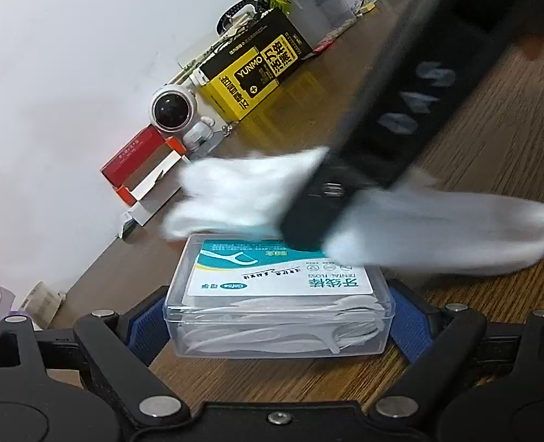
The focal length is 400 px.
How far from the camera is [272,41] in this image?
57.9 centimetres

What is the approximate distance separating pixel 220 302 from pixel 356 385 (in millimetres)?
61

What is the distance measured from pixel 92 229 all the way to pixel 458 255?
0.545m

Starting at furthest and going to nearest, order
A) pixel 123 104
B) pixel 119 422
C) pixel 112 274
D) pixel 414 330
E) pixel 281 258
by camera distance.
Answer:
pixel 123 104 > pixel 112 274 > pixel 281 258 > pixel 414 330 > pixel 119 422

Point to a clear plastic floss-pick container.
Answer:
(278, 303)

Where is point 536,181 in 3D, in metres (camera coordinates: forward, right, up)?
(0.151, 0.116, 0.016)

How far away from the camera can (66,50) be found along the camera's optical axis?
1.673 feet

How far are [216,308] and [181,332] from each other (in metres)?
0.016

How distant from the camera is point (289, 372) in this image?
170 millimetres

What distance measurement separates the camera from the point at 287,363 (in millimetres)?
174

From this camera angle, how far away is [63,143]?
530 millimetres

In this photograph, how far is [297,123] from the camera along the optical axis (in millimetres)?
423

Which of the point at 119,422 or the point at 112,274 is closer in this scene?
the point at 119,422

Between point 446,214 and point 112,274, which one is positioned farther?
point 112,274

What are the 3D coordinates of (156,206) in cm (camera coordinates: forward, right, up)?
(49.3, -14.4, 1.7)

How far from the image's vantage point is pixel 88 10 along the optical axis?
51.3 cm

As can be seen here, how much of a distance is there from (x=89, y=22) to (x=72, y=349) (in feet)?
1.919

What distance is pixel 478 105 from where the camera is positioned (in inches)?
8.73
